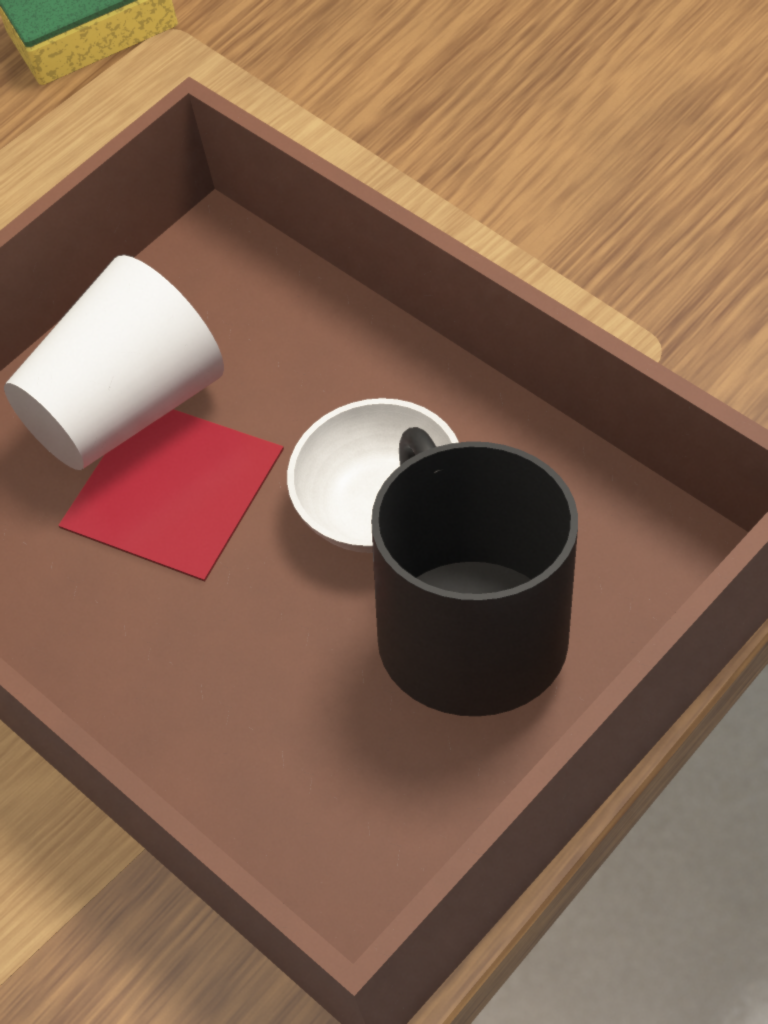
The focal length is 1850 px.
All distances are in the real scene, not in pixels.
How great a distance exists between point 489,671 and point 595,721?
2.22 inches

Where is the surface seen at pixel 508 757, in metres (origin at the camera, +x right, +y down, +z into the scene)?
(0.054, 0.107, 0.810)

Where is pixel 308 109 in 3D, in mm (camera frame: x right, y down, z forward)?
(-43, -227, 1047)

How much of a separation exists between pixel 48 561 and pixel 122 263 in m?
0.15

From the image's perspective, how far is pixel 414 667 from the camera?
30.87 inches

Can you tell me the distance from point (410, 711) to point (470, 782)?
44 millimetres

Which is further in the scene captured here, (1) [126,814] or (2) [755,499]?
(2) [755,499]

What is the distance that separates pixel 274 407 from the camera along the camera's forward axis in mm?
930

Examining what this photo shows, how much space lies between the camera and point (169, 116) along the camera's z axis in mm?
955

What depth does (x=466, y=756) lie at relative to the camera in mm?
813

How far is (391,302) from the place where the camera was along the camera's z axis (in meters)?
0.96

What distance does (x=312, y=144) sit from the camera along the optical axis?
1031 mm

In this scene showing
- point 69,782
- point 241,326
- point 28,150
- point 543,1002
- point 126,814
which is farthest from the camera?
point 543,1002

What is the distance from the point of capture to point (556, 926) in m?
1.62

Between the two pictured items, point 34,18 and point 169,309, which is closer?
point 169,309

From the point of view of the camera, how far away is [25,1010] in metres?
0.78

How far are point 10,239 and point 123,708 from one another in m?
0.24

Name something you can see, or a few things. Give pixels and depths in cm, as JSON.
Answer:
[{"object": "mug", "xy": [473, 547], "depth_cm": 83.8}]
